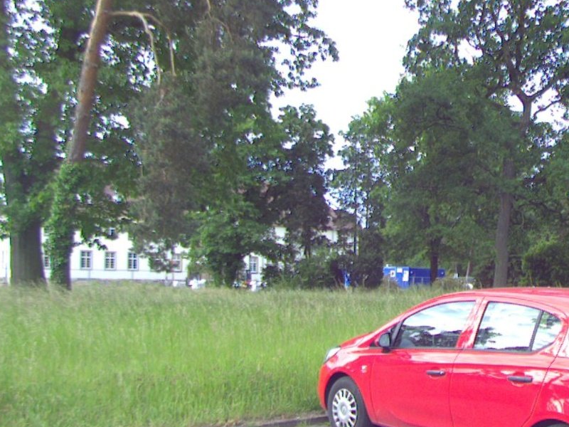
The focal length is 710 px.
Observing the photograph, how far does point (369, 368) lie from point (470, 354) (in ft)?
4.15

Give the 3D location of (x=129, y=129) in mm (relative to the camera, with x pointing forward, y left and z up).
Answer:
(26362, 5256, 2768)

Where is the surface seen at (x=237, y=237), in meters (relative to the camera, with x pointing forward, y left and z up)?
(53.87, 3.23, -1.74)

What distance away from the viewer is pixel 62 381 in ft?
23.6

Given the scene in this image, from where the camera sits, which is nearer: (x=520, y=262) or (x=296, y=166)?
(x=520, y=262)

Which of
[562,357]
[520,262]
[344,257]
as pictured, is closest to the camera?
[562,357]

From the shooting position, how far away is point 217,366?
7732 mm

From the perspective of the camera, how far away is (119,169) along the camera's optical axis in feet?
85.4

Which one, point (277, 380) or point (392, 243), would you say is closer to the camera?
point (277, 380)

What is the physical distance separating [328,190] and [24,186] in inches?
1158

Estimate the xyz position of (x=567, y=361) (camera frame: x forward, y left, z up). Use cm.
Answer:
(447, -191, -95)

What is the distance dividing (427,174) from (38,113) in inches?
572

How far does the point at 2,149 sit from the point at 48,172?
216cm

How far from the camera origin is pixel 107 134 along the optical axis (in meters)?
26.9

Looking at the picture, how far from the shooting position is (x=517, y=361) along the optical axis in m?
4.81

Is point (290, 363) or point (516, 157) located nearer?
point (290, 363)

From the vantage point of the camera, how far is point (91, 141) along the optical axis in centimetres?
2754

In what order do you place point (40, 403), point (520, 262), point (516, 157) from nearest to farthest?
point (40, 403) → point (516, 157) → point (520, 262)

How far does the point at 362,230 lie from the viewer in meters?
51.4

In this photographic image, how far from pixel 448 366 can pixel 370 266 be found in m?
46.3

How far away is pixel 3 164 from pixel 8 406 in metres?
22.4

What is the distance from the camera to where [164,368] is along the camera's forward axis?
8202mm

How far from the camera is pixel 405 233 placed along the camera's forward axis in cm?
5178
